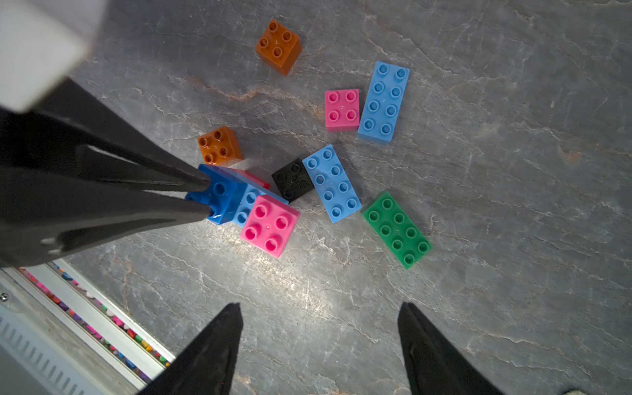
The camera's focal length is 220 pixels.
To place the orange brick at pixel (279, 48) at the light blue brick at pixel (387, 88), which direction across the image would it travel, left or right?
right

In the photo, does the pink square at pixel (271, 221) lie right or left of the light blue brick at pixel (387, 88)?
left

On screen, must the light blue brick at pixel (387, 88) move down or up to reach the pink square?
down

